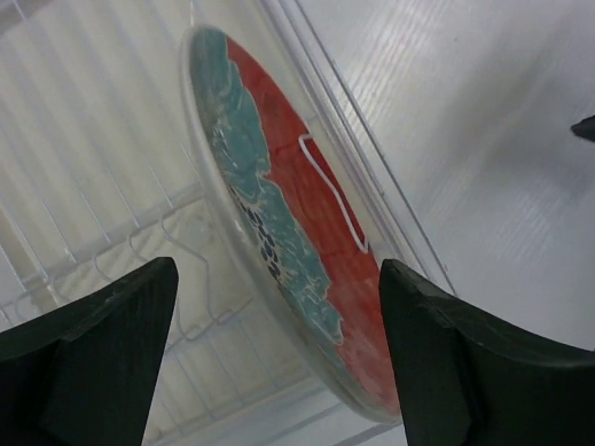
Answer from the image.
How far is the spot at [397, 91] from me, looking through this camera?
The spot at [397, 91] is at a depth of 36.9cm.

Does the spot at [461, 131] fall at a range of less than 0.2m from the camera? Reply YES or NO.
NO

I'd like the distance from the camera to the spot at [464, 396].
The z-distance from the camera to the spot at [464, 396] is 7.5cm.

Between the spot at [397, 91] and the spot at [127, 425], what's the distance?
Measured in 3D, the distance from the spot at [397, 91] to the spot at [127, 425] is 32.9cm.

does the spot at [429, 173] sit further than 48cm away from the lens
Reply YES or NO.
NO

